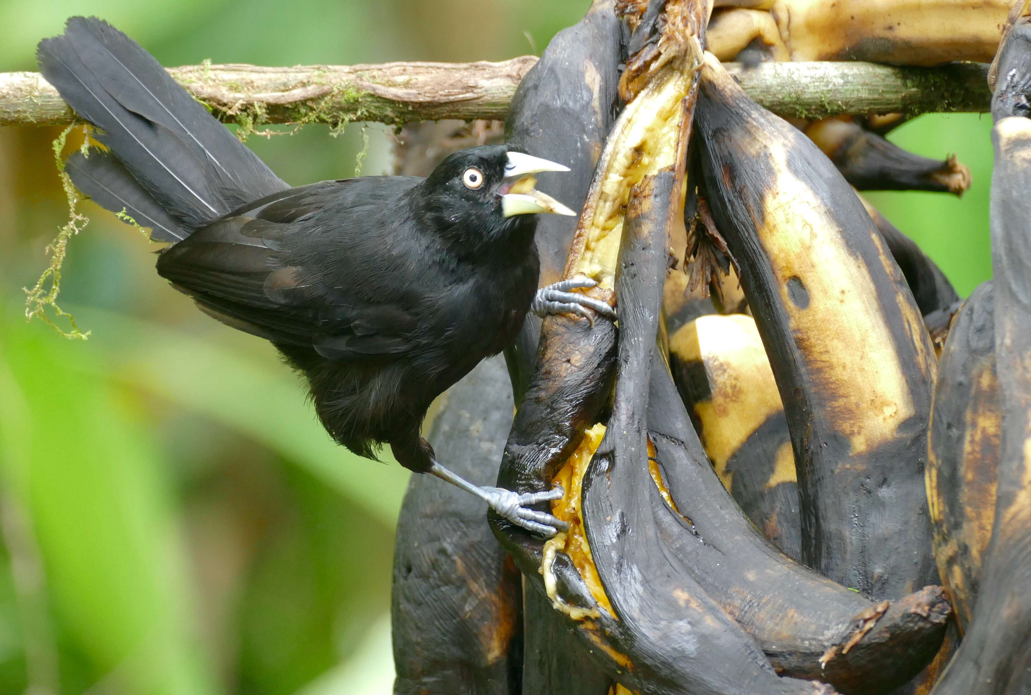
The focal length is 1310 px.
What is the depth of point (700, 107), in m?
0.39
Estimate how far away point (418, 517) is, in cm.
44.2
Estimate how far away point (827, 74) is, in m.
0.46
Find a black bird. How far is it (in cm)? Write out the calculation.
Location: (322, 249)
Endpoints: (37, 55), (561, 492)
Size in the image = sqrt((561 - 37)^2 + (492 - 55)^2) = 682 px
Real size: about 23.5 cm
Depth = focal length * real size / size in the image = 1310 * 23.5 / 682 = 45.1 cm
